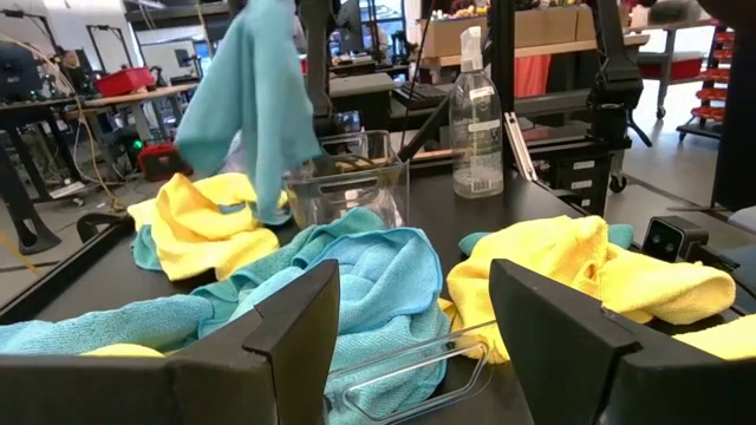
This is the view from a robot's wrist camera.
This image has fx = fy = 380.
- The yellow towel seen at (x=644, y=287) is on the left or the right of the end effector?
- right
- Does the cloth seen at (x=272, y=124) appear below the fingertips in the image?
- no
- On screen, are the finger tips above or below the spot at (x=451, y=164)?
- below
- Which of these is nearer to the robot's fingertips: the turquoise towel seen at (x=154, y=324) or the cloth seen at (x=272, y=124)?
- the turquoise towel
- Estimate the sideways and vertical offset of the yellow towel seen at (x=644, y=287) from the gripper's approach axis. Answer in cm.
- right: 20.8 cm, down: 10.8 cm
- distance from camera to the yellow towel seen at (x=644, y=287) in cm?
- 31.5 cm
